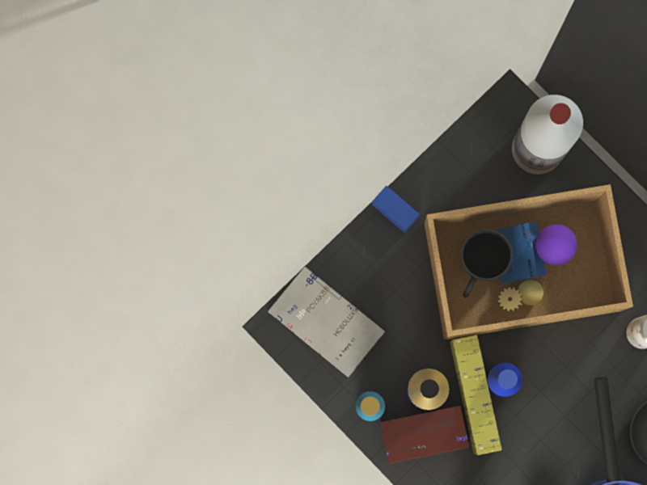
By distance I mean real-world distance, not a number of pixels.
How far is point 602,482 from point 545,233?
41.6cm

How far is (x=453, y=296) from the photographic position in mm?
2485

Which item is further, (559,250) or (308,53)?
(308,53)

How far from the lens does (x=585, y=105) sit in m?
3.020

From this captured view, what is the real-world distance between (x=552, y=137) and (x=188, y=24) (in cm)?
121.1

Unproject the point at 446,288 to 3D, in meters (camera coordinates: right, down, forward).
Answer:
(0.208, 0.078, 2.487)

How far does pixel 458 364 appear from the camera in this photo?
238.6cm

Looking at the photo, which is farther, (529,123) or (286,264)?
(286,264)

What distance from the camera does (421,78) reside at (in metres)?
3.195

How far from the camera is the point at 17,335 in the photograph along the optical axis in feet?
10.375

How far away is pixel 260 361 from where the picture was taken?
3.139 meters

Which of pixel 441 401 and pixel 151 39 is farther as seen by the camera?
pixel 151 39

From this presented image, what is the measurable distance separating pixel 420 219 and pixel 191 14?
970 millimetres

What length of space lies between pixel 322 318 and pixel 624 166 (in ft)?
3.236

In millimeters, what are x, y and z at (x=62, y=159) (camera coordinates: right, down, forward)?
(-567, -180, 3201)

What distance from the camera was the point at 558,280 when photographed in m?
2.482

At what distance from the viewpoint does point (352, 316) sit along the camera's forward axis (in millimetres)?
2452
